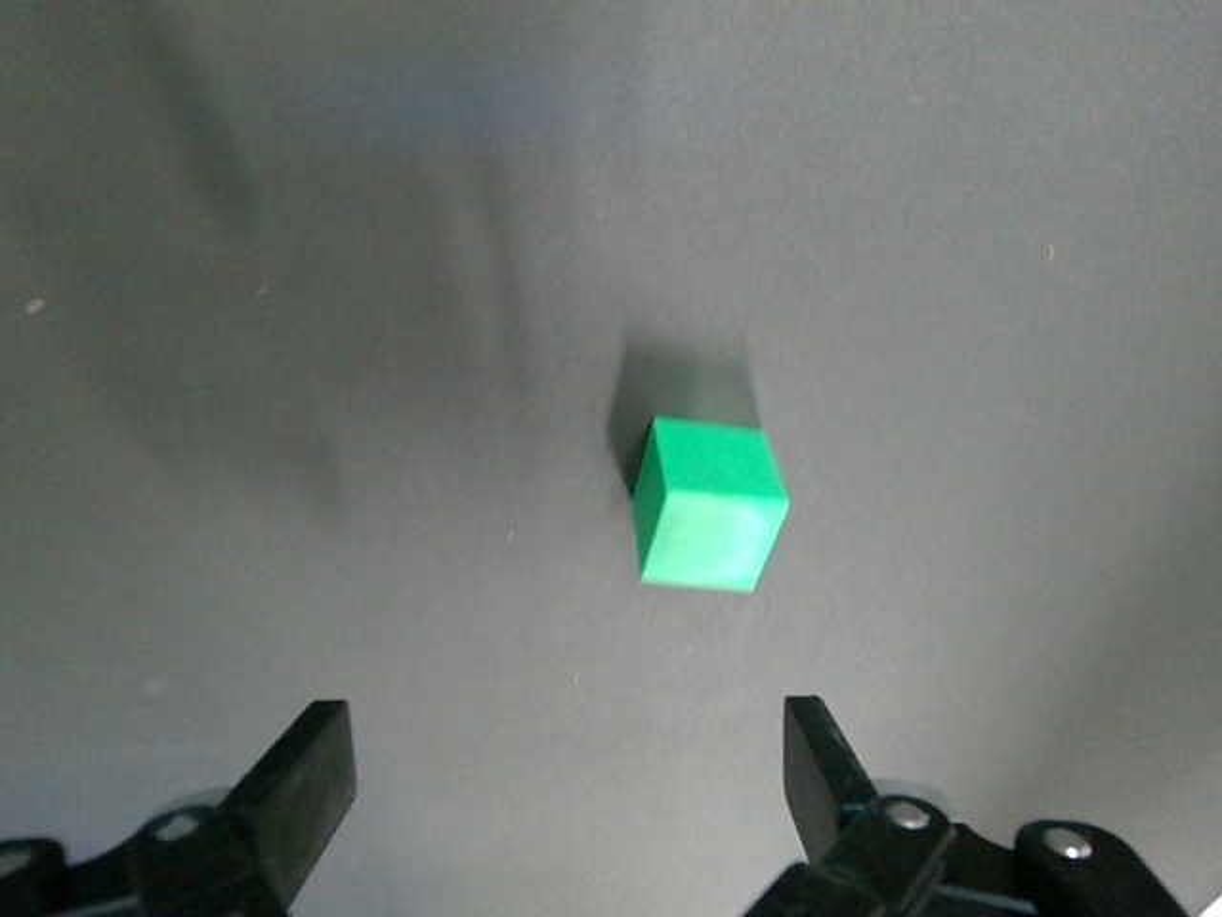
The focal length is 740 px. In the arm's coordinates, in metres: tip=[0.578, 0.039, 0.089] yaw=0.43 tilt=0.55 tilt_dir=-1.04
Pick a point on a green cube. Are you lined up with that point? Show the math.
Green cube: at (711, 509)
Going straight down, the gripper lands at: (563, 489)
Offset right in the picture ≈ 0.041 m
Offset up in the picture ≈ 0.017 m (measured in the arm's xy plane; from this camera angle, the point appears below the landing spot)
Picture right, in the arm's axes = (cos(yaw), sin(yaw)) = (cos(0.43), sin(0.43)) = (0.909, 0.417)
Picture up, in the arm's axes = (-sin(yaw), cos(yaw)) = (-0.417, 0.909)
Move = offset right × picture right + offset up × picture up = 0.041 × (0.909, 0.417) + 0.017 × (-0.417, 0.909) = (0.030, 0.033) m
New position = tip + move = (0.578, 0.039) + (0.030, 0.033) = (0.608, 0.072) m
Distance to move = √(0.030² + 0.033²) = 0.045 m
Lined up (within 0.02 m)? 0.045 ≥ 0.02, so no
